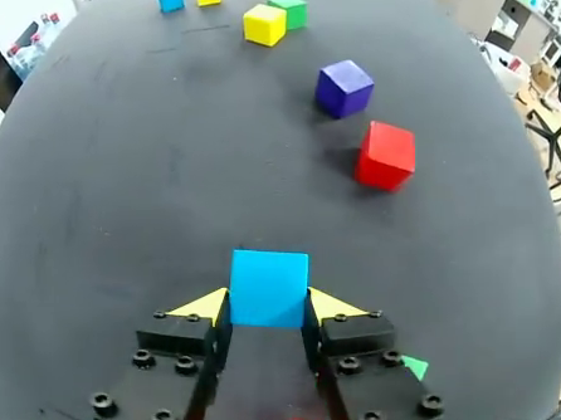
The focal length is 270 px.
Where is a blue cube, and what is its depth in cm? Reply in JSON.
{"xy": [269, 279], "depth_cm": 10.2}
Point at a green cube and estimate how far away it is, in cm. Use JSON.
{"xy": [292, 4], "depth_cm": 22.2}
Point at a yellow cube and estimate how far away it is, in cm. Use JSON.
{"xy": [263, 22], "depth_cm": 21.0}
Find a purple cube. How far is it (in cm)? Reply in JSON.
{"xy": [345, 86], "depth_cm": 16.9}
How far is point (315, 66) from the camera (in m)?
0.221
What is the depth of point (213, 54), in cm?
23.1
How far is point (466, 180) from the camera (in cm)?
17.2
